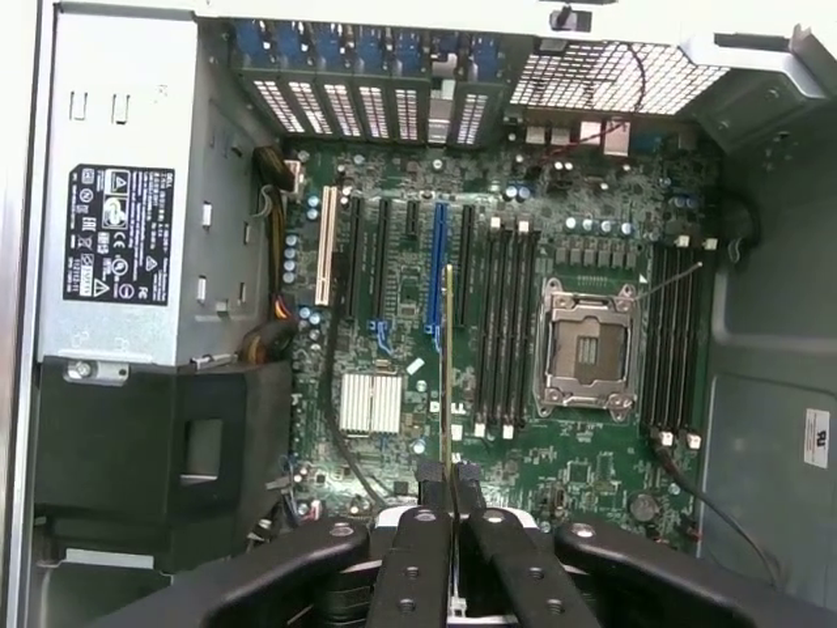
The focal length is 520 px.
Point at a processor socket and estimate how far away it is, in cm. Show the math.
Pixel: (585, 343)
Endpoints: (583, 407), (589, 294)
Apparent size = sqrt((589 - 583)^2 + (407 - 294)^2) = 113 px
Actual size: about 8.3 cm
Depth = focal length * actual size / apparent size = 520 * 8.3 / 113 = 38.2 cm
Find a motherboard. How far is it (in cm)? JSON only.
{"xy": [577, 251], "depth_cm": 37.6}
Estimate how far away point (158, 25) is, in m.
0.24
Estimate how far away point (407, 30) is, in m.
0.25
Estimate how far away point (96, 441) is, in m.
0.24
